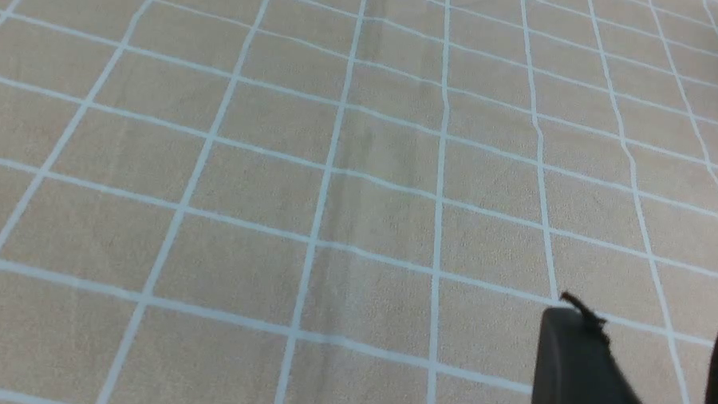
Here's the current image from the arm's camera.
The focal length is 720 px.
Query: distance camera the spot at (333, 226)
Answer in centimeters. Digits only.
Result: 27.1
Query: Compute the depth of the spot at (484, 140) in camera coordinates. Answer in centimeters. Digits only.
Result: 33.7
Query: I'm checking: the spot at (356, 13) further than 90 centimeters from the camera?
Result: No.
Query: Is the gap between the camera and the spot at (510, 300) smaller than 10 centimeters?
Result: No.
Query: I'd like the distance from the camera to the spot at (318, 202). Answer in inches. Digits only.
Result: 10.9
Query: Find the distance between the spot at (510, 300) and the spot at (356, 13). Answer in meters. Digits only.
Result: 0.179
